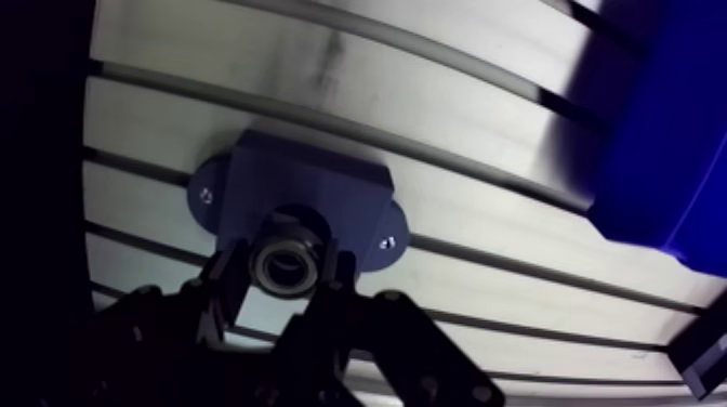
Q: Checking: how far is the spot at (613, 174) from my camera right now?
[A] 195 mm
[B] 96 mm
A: [A] 195 mm
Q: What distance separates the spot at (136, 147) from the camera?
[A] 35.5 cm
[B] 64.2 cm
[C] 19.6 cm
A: [C] 19.6 cm
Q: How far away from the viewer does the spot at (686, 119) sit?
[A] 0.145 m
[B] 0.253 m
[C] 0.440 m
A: [A] 0.145 m
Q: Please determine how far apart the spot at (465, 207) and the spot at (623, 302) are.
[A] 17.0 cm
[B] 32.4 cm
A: [A] 17.0 cm
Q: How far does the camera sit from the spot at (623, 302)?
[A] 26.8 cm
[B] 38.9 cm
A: [A] 26.8 cm
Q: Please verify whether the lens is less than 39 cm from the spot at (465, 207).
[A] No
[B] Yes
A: [B] Yes
